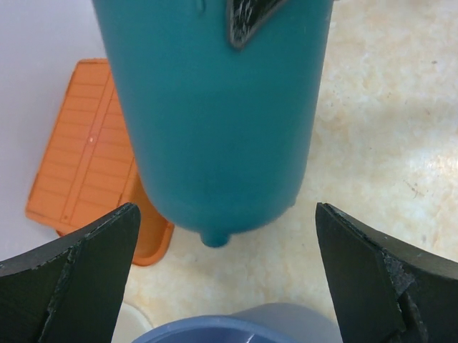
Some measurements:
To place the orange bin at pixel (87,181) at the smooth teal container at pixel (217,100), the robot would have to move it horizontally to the right in the image.
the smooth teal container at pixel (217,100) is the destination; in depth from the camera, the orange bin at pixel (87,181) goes closer
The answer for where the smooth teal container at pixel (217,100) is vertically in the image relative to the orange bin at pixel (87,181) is up.
